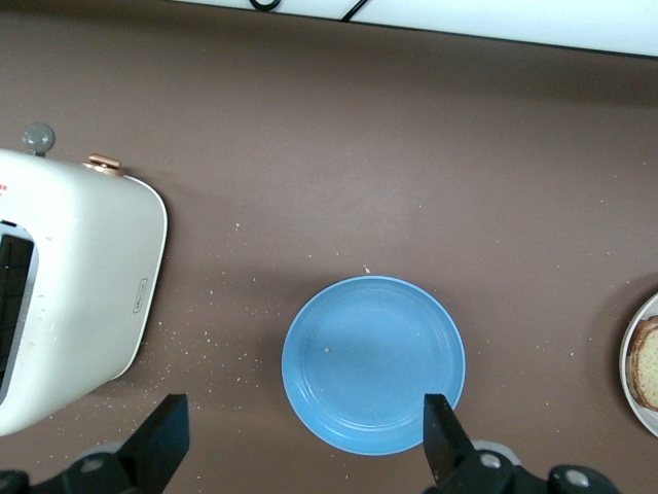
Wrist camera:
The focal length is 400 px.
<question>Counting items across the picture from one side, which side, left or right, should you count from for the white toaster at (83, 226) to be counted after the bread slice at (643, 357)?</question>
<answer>right</answer>
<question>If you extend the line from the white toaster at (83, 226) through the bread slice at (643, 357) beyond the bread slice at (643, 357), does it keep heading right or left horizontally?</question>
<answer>right</answer>
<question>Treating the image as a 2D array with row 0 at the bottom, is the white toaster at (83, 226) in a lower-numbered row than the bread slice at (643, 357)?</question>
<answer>no</answer>
